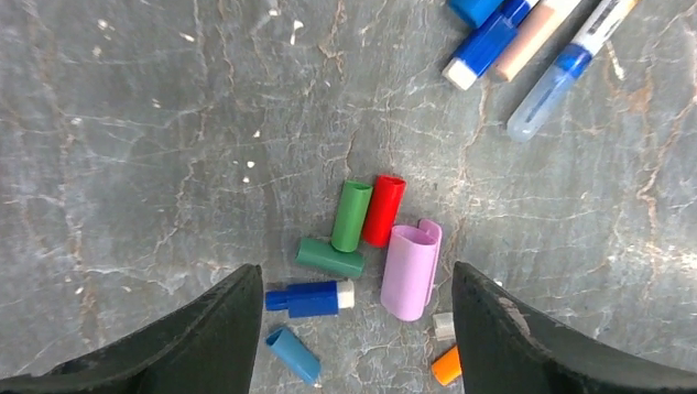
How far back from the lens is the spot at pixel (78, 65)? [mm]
Looks like 192 mm.

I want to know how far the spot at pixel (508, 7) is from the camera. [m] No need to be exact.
Depth: 0.18 m.

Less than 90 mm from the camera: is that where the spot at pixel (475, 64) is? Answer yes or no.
No

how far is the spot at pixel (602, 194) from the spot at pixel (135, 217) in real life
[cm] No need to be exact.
It comes to 21 cm.

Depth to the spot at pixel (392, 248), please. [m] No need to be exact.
Depth: 0.21 m.

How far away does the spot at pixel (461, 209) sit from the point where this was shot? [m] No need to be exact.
Its depth is about 0.22 m.

